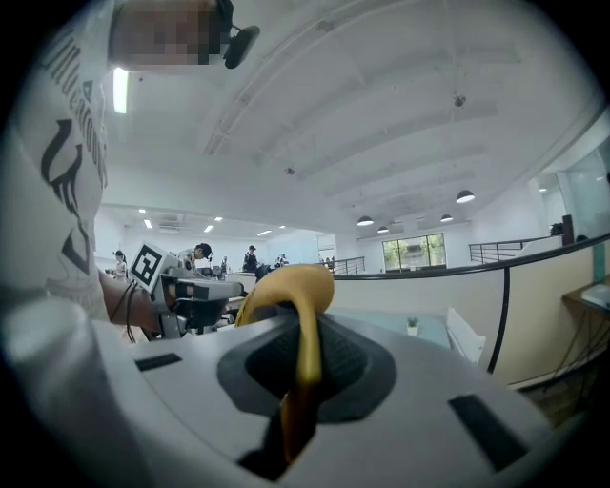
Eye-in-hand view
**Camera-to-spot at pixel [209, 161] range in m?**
Approximately 2.47 metres

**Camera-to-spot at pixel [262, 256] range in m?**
Approximately 6.78 metres

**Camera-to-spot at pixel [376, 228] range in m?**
Approximately 6.82 metres

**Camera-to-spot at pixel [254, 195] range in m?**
Approximately 3.36 metres

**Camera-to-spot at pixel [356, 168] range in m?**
Approximately 3.98 metres

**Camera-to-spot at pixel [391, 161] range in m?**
Approximately 3.61 metres

